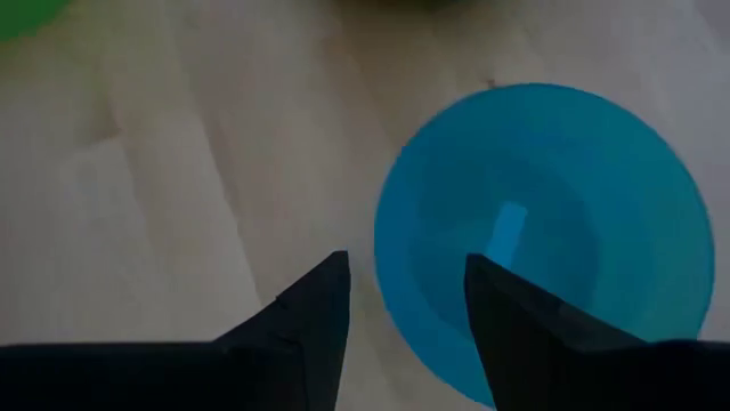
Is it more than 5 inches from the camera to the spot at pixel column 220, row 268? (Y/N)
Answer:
Y.
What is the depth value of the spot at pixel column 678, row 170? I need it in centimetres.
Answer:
13.9 centimetres.
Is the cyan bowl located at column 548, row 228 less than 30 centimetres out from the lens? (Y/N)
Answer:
Y.
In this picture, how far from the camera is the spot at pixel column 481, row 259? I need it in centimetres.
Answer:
9.8 centimetres.
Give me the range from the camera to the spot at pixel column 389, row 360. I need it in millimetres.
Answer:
172 millimetres.
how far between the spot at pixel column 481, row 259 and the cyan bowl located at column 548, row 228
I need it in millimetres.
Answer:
94 millimetres.
